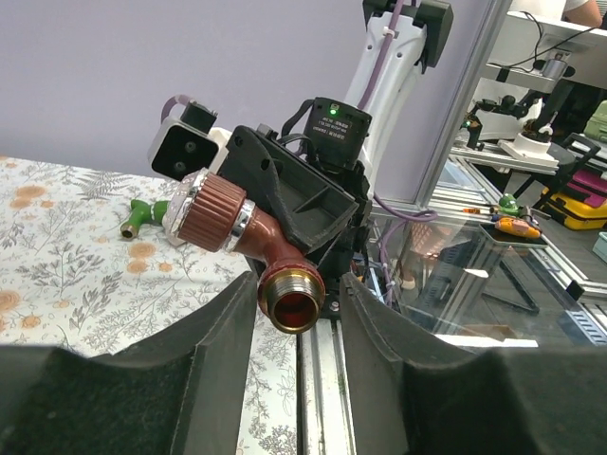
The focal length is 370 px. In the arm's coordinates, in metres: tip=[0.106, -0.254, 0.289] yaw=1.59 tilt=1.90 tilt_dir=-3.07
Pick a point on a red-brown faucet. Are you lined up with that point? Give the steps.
Red-brown faucet: pixel (213, 217)
Where the gripper would land if lowered straight down: (296, 278)
Gap right in the image ~ -0.042 m
Gap up in the image ~ 0.043 m
Image right, in the arm's axes = (cos(yaw), sin(yaw)) = (cos(1.59), sin(1.59)) = (-0.019, 1.000)
Image up, in the arm's axes = (-sin(yaw), cos(yaw)) = (-1.000, -0.019)
Move = gap right * image right + gap up * image up = -0.042 * (-0.019, 1.000) + 0.043 * (-1.000, -0.019) = (-0.042, -0.043) m
Goal = tip + move = (0.106, -0.254) + (-0.042, -0.043) = (0.064, -0.297) m
Length of the move = sqrt((-0.042)**2 + (-0.043)**2) = 0.060 m
Lined up (within 0.02 m)? 0.060 >= 0.02, so no
